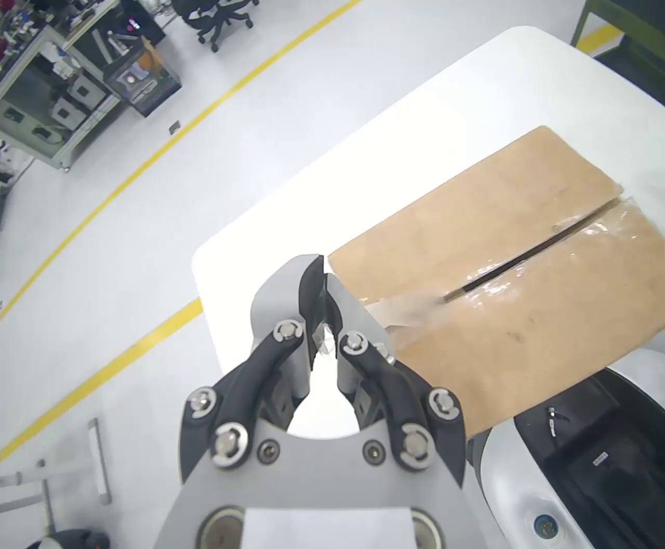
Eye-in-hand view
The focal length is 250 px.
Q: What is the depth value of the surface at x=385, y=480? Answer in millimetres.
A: 53 mm
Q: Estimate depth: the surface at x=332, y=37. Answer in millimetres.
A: 1672 mm
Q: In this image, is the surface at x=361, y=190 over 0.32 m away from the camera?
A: yes
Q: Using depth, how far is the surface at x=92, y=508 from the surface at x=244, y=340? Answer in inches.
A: 70.9 in
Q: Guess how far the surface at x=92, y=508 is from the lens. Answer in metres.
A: 1.229 m
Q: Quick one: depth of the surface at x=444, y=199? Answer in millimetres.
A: 298 mm
